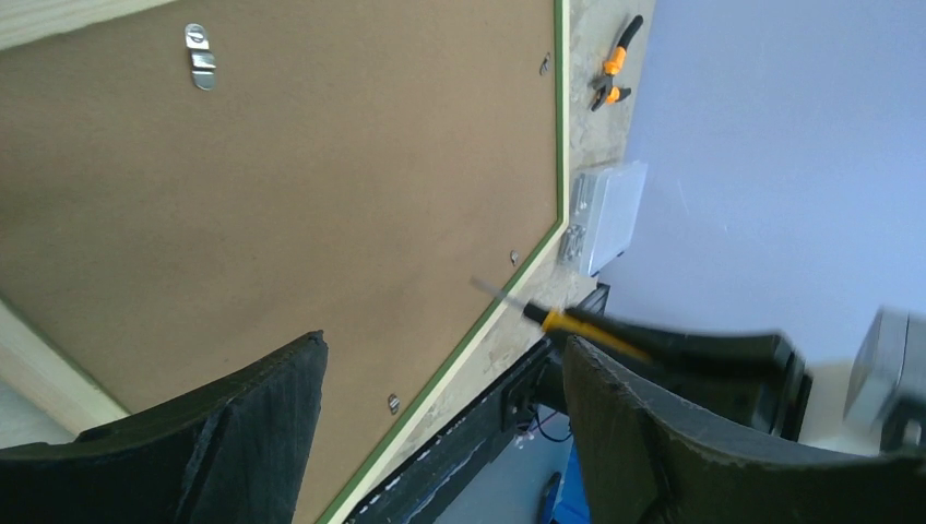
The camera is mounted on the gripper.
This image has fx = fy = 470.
Test item: indicate whether the metal clip at (198, 38) is located left or right of the gripper. Tell me briefly.
Left, as far as I can tell.

How far left or right should I steer the arm to line up with the screwdriver at (554, 321)? [cm] Tell me briefly.
6.1 centimeters to the right, approximately.

Forward distance along the approach axis, fingertips to the metal clip at (198, 38)? [cm] Tell me briefly.
About 10.7 centimeters along the axis.

